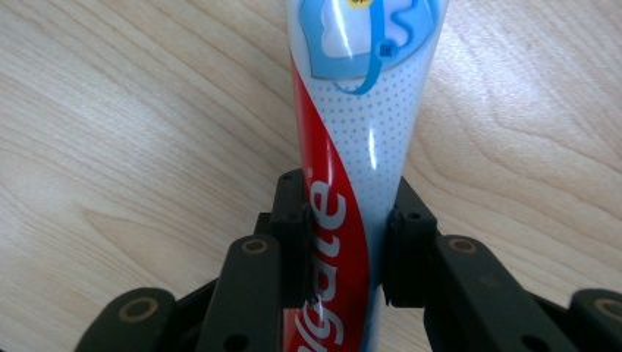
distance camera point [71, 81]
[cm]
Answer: ~11.2 cm
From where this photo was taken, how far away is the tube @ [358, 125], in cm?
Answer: ~6.9 cm
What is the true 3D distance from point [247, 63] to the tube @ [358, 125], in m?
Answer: ~0.055 m
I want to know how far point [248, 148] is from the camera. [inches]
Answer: ~4.6 in
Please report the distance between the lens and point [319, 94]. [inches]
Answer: ~2.7 in
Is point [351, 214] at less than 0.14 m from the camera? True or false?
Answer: true
